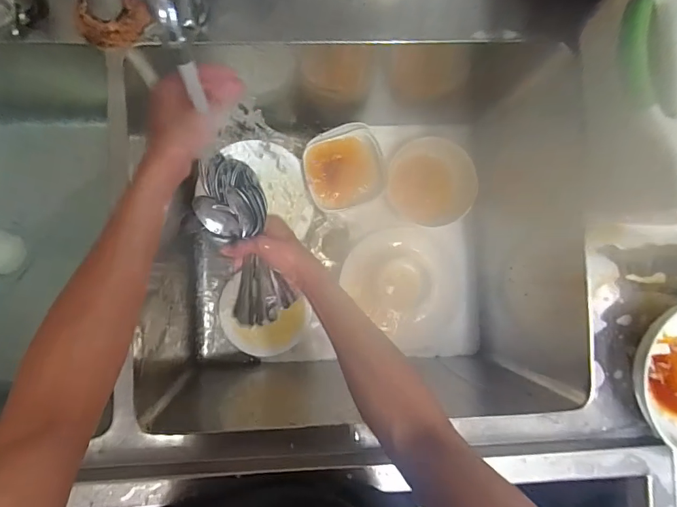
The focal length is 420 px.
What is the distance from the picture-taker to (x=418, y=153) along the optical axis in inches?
34.71

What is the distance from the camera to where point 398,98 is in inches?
35.55

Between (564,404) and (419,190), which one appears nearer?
(564,404)

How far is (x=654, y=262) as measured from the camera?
24.11 inches

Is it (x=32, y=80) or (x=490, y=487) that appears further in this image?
(x=32, y=80)

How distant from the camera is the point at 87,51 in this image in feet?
2.161

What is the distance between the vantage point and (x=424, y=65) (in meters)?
0.855

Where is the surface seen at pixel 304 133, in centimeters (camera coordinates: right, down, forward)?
(-7.7, -27.0, 93.4)

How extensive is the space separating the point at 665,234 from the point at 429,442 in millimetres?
455

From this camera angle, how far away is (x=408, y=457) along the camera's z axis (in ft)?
1.323

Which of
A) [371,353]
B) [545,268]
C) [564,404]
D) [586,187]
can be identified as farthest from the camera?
[545,268]

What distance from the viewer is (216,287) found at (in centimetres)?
89.4

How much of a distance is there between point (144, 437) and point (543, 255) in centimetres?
66.6

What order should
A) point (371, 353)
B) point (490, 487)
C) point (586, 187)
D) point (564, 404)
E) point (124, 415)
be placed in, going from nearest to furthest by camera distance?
point (490, 487), point (371, 353), point (124, 415), point (586, 187), point (564, 404)

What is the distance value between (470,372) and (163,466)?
0.574 meters

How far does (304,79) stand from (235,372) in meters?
0.637

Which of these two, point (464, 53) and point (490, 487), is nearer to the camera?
point (490, 487)

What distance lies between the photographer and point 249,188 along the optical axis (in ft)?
1.740

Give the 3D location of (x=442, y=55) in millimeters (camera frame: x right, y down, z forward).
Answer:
(206, -396, 842)

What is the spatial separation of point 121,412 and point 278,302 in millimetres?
244

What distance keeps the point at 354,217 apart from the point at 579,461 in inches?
22.55

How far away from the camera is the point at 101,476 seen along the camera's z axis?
0.513 metres

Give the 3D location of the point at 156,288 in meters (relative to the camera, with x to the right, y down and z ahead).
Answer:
(-0.383, 0.074, 0.855)
